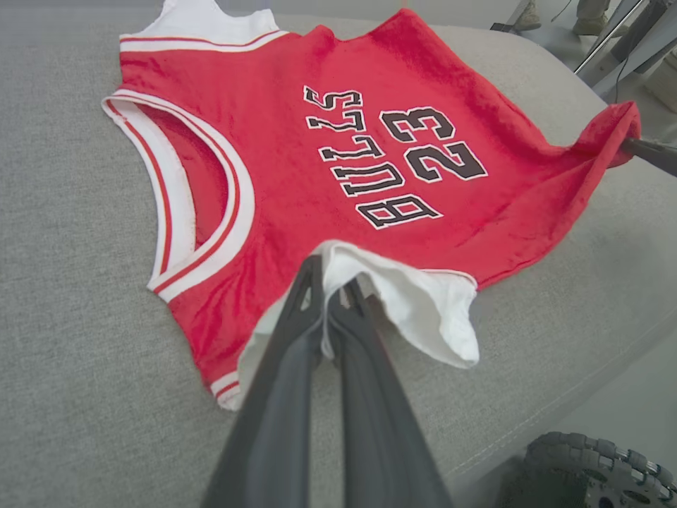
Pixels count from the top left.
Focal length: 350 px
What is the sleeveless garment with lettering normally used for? Wearing, such as for basketball
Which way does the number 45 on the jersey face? The number is 23, not 45.
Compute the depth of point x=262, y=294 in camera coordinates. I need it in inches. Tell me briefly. About 8.1in.
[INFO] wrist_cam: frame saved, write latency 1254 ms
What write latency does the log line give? The log gives a write latency of 1254 ms.
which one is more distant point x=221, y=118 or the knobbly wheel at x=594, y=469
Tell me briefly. Looks like the knobbly wheel at x=594, y=469.
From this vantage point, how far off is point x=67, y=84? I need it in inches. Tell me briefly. Depth: 9.4in.
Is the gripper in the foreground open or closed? It is closed on a piece of white fabric.
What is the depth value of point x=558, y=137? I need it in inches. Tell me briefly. Maybe 16.7in.
